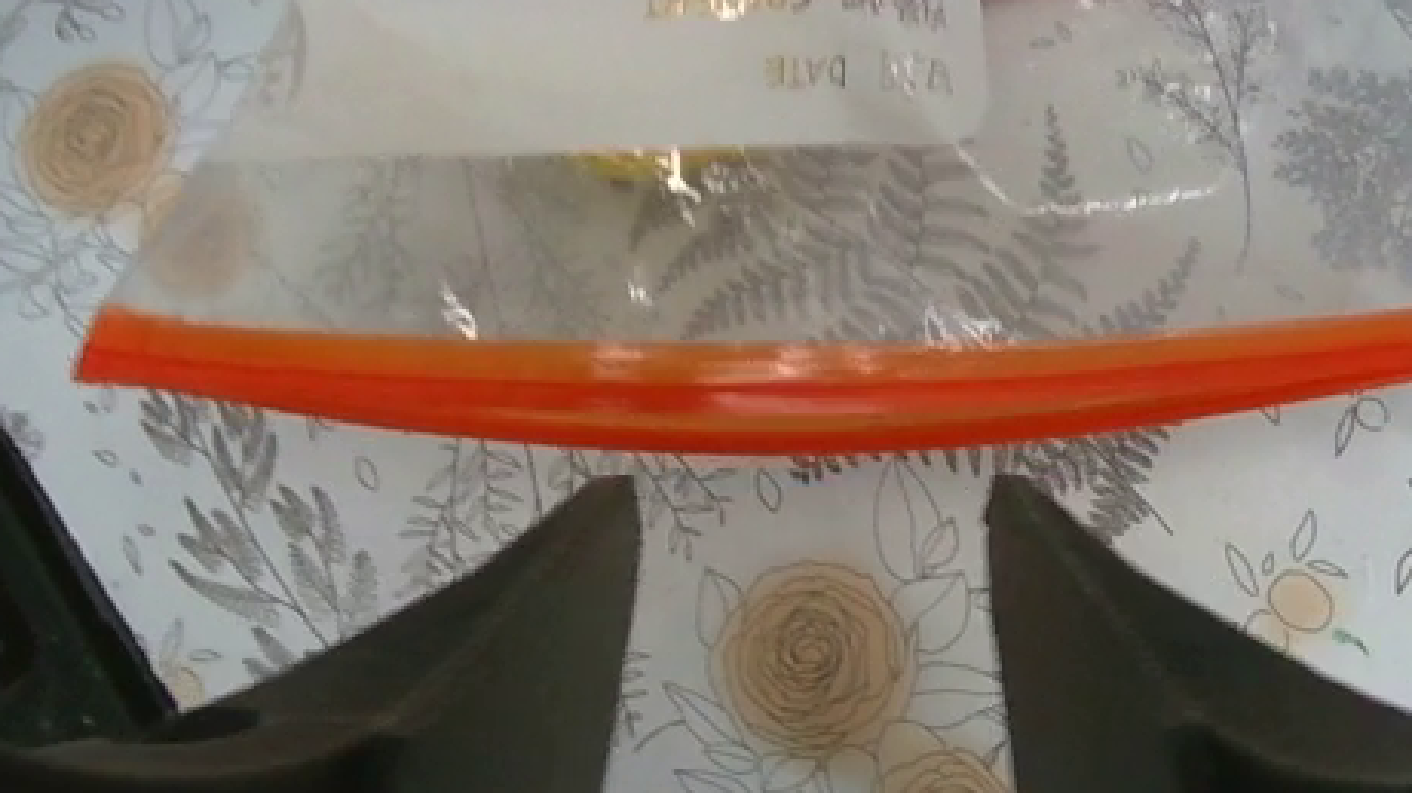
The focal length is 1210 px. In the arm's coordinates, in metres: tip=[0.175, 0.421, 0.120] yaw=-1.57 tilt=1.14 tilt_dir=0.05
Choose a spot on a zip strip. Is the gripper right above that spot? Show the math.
Zip strip: pixel (849, 384)
Spot straight below the gripper: (870, 577)
Gap right in the picture ~ 0.003 m
Gap up in the picture ~ 0.021 m
Picture right, in the arm's axes = (cos(yaw), sin(yaw)) = (cos(-1.57), sin(-1.57)) = (0.001, -1.000)
Picture up, in the arm's axes = (-sin(yaw), cos(yaw)) = (1.000, 0.001)
Move = gap right * picture right + gap up * picture up = 0.003 * (0.001, -1.000) + 0.021 * (1.000, 0.001) = (0.021, -0.003) m
Goal = tip + move = (0.175, 0.421) + (0.021, -0.003) = (0.196, 0.418) m
Distance to move = sqrt(0.021**2 + (-0.003)**2) = 0.021 m
Lined up (within 0.02 m)? 0.021 >= 0.02, so no
